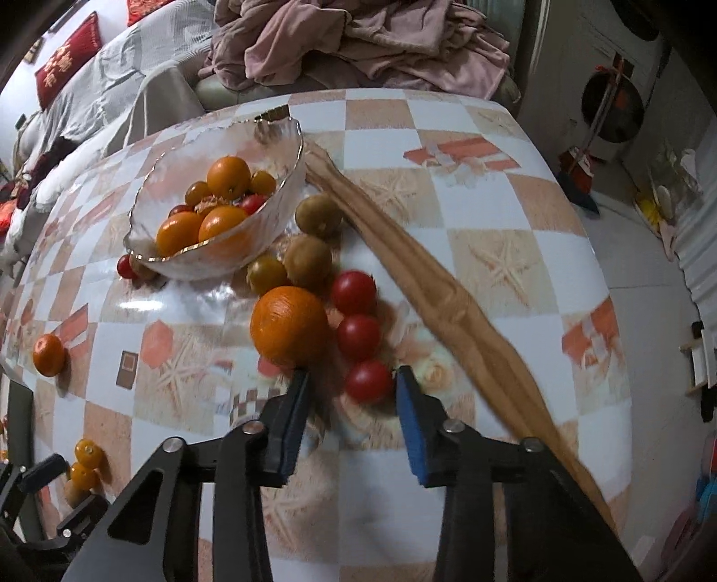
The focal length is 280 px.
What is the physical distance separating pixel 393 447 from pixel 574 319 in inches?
5.13

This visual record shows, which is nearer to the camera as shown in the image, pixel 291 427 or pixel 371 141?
pixel 291 427

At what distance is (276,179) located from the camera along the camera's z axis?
17.4 centimetres

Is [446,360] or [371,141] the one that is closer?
[446,360]

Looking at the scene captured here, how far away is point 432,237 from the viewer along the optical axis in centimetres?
16.0

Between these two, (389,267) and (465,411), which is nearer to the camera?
(465,411)

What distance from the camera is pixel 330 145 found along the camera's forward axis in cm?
20.7

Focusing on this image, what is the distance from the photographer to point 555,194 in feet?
0.559

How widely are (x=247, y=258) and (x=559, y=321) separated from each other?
0.182 meters

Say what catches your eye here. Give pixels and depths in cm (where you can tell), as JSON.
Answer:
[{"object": "glass bowl", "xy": [215, 264]}, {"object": "large orange", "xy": [289, 331], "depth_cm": 10.8}]

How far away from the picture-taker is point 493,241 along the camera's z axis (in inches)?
6.11

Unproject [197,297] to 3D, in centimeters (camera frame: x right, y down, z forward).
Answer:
(-9.5, -0.5, 15.2)

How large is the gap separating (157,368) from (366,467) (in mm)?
131

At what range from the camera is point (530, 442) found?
0.064m

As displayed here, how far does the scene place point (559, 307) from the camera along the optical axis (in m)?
0.132

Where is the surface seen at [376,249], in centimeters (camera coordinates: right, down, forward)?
(1.3, -3.0, 14.7)

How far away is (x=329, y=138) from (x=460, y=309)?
7.36 inches

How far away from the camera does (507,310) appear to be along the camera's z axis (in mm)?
136
